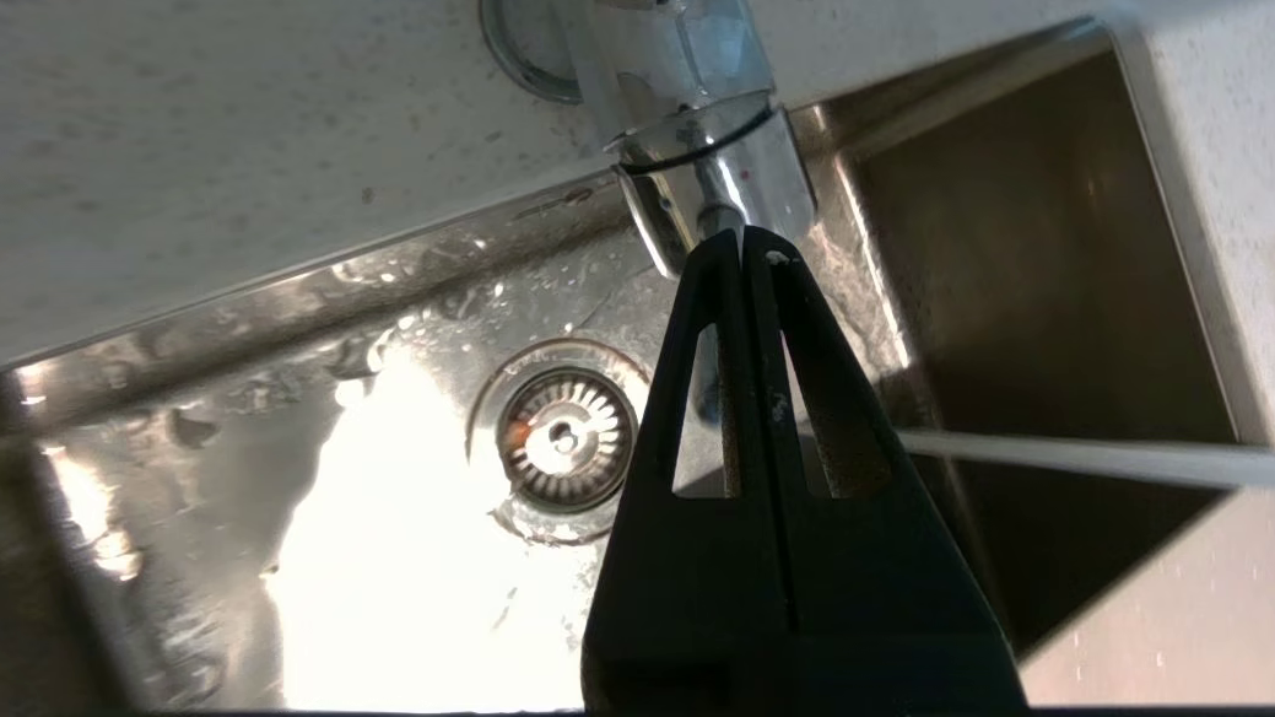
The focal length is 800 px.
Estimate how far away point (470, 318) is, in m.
0.45
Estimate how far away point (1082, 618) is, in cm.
32.5
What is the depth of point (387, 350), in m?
0.44
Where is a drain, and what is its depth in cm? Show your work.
Location: (554, 426)
Opposite edges: (525, 537), (577, 339)
Span in pixels = √((577 − 525)² + (537 − 339)²) = 205 px
Actual span ≈ 11.8 cm
Depth = focal length × actual span / span in pixels = 800 × 11.8 / 205 = 46.0 cm
